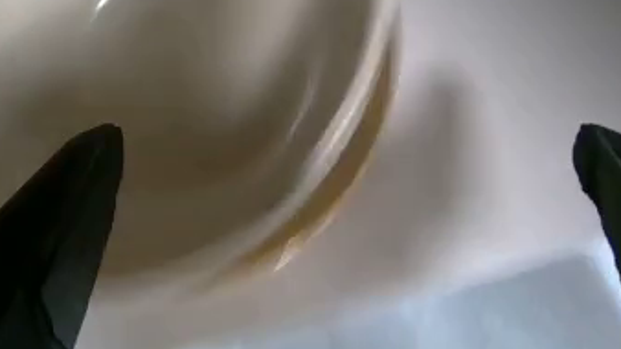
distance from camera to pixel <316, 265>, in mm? approximately 477 mm
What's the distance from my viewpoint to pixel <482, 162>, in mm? approximately 457 mm
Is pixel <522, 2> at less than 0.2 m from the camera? no
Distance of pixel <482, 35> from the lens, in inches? approximately 18.6 in
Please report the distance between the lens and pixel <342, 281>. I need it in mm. approximately 474 mm
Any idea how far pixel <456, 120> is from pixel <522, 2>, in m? approximately 0.107 m
